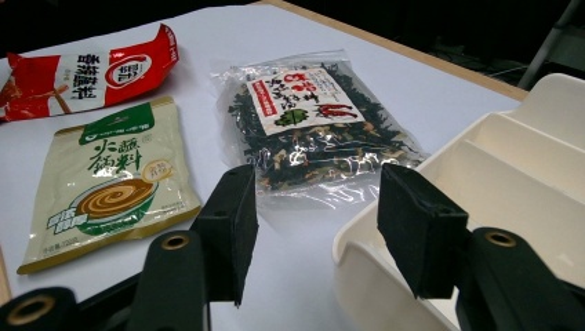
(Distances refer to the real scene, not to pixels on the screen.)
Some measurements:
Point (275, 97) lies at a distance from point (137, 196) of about 17 centimeters.
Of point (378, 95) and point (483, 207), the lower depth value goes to point (483, 207).
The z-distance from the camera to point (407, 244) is 8 centimeters.
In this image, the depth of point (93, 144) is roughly 30 centimeters.
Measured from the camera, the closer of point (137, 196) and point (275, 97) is point (137, 196).
